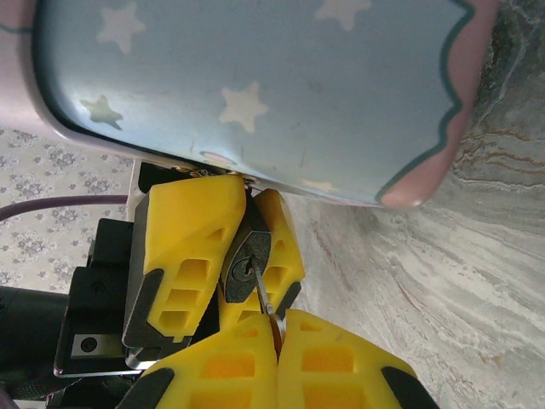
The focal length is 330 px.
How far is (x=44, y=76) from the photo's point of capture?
64 millimetres

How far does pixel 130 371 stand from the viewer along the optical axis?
0.476ft

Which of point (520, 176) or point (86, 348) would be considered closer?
point (520, 176)

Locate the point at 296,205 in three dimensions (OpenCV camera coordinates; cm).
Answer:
(3.1, 0.1, 45.5)

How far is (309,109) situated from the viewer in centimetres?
6.9

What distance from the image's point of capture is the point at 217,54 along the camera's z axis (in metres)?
0.064

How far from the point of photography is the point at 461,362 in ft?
0.490

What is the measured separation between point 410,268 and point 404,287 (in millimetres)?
15

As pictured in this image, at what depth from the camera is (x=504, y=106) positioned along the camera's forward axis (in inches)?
4.69

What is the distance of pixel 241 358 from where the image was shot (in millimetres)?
71

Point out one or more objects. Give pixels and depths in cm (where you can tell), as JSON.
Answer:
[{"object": "key", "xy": [264, 295]}, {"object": "cartoon tin", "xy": [255, 85], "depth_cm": 6.7}, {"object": "black padlock", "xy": [244, 256], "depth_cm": 10.9}]

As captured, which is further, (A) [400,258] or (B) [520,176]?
(A) [400,258]

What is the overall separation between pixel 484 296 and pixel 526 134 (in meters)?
0.065

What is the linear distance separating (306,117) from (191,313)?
3.44 inches

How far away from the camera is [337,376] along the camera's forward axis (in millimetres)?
61

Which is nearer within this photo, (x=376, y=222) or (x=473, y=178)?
(x=473, y=178)

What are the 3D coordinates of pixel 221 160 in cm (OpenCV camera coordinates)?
(-1.3, -1.1, 8.4)

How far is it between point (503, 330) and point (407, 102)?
10.8 centimetres
